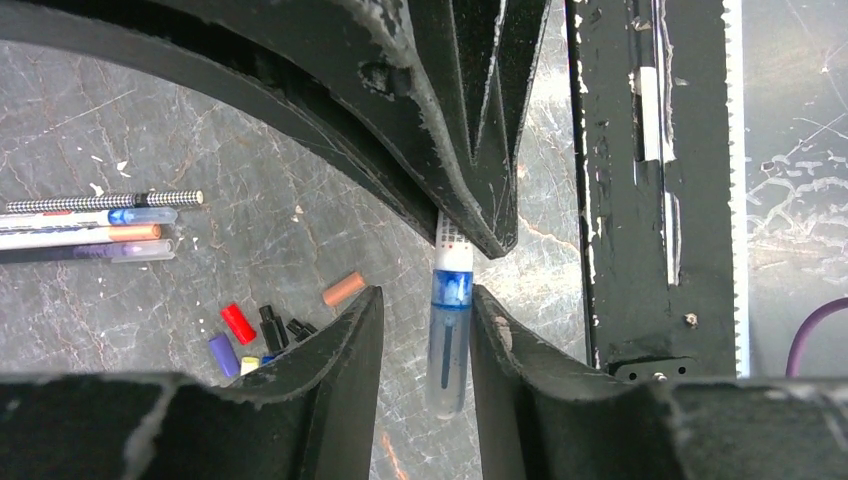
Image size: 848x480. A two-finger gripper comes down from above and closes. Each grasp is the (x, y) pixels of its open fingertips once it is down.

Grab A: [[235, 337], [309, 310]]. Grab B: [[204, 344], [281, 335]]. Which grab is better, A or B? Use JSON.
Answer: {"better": "A", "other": "finger_hits_object"}

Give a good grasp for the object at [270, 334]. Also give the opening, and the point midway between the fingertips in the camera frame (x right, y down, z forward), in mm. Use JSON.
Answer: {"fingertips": [[250, 330], [294, 316]], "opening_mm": 34, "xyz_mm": [-118, 61, 320]}

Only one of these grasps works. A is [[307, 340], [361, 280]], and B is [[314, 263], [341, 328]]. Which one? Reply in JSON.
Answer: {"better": "B", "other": "slips"}

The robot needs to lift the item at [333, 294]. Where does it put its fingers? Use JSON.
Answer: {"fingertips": [[316, 304], [370, 267]]}

